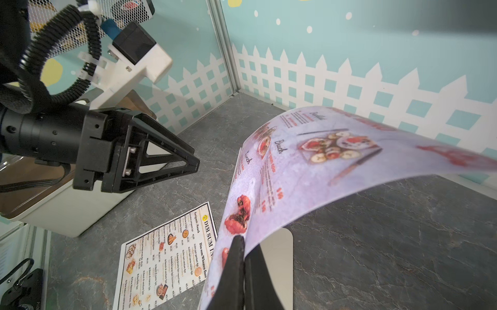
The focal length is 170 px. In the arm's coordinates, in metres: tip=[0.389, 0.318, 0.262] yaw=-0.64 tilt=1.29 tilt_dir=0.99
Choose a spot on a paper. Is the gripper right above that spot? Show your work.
Paper: pixel (164, 261)
Spot straight below the gripper: below the image
Offset right in the image: about -0.215 m
Offset up in the image: about 0.077 m
Image right, in the arm's axes = (cos(yaw), sin(yaw)) = (cos(-0.64), sin(-0.64)) = (0.802, -0.597)
Image up, in the arm's axes = (-sin(yaw), cos(yaw)) = (0.597, 0.802)
Move = offset right * image right + offset up * image up = -0.215 * (0.802, -0.597) + 0.077 * (0.597, 0.802) = (-0.126, 0.190) m
Target = tip + move = (0.389, 0.318) + (-0.126, 0.190) = (0.263, 0.508) m
Distance to move = sqrt((-0.126)^2 + 0.190^2) = 0.228 m
Lined up (within 0.02 m)? 0.228 >= 0.02, so no
